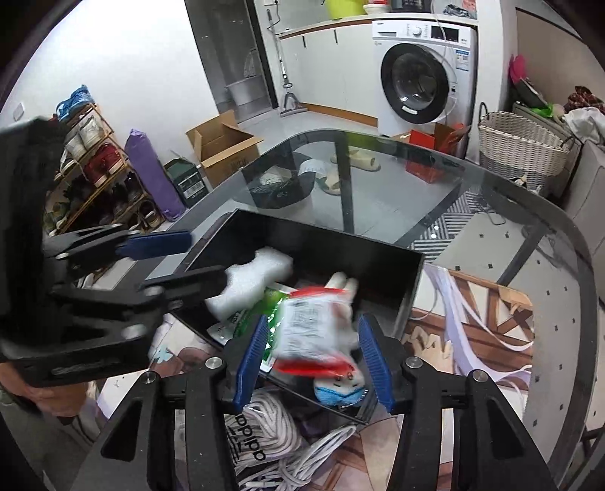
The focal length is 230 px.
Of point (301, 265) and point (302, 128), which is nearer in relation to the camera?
point (301, 265)

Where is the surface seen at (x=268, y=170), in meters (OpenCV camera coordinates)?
(-0.097, -0.196, 0.468)

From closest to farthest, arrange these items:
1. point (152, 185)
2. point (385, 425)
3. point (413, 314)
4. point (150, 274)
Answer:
1. point (385, 425)
2. point (413, 314)
3. point (150, 274)
4. point (152, 185)

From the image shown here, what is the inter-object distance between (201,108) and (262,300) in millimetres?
1473

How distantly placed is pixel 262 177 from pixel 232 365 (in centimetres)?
44.6

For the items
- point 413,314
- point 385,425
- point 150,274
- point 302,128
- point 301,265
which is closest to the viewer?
point 385,425

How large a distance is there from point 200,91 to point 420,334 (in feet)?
5.21

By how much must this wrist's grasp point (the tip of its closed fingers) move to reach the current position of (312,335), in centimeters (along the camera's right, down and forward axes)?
(-0.2, 1.6, 3.2)

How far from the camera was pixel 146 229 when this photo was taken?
3.631 ft

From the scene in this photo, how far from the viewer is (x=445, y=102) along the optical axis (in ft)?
2.53

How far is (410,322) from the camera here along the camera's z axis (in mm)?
196

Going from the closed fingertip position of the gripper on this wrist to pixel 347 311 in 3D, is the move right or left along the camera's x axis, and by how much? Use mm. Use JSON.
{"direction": "right", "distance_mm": 26}

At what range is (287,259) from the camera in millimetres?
229

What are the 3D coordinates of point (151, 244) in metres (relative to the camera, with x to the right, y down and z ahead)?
(-0.118, -0.013, 0.139)

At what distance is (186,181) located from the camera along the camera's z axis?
1077 mm

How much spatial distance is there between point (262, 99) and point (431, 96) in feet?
5.92

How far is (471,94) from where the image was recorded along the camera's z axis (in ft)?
2.32

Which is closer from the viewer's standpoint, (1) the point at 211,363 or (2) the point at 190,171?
(1) the point at 211,363

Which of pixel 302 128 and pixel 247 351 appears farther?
pixel 302 128

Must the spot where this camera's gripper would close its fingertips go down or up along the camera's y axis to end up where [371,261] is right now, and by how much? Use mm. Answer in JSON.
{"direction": "up", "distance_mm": 36}

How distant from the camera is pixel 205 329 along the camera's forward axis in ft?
0.65

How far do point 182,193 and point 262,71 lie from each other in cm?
159.8

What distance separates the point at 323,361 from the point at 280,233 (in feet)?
0.39

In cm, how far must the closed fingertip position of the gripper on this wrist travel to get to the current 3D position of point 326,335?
3.8

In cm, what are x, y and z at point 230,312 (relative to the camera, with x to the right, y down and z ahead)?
(-7.2, 4.4, 19.0)

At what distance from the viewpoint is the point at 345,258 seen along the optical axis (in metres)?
0.19

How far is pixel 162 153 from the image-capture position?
110.5cm
